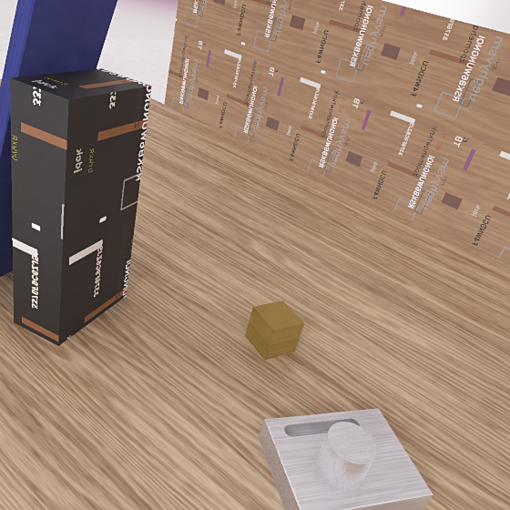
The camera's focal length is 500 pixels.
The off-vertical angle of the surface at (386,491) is 90 deg.
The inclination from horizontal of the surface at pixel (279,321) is 0 deg.
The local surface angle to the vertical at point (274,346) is 0 deg.
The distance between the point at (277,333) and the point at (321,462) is 8.7 cm.
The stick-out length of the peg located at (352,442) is 1.8 cm.
